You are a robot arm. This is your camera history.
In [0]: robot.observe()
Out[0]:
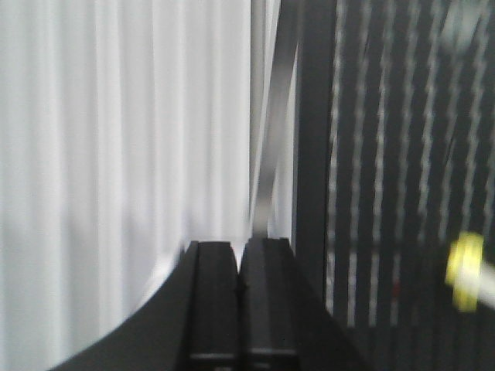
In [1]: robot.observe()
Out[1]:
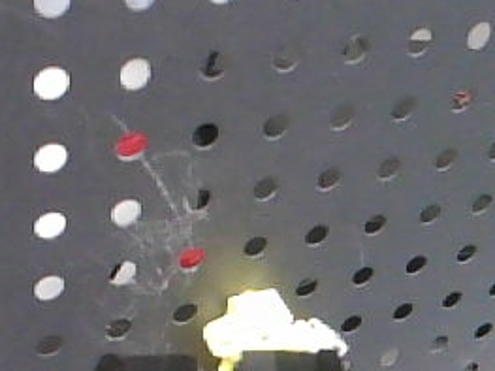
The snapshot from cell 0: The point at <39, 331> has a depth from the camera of one hundred two centimetres.
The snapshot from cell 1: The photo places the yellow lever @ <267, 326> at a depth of twenty-one centimetres.
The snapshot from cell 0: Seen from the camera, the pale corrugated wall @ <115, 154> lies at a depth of ninety-eight centimetres.
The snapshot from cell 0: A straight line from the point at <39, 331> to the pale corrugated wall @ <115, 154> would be fifty-two centimetres long.
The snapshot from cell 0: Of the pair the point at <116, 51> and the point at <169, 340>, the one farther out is the point at <116, 51>.
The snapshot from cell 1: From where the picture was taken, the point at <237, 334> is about twenty-one centimetres away.
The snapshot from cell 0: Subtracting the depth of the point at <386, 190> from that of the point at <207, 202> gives seventy-five centimetres.
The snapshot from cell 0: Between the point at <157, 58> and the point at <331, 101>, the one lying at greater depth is the point at <157, 58>.
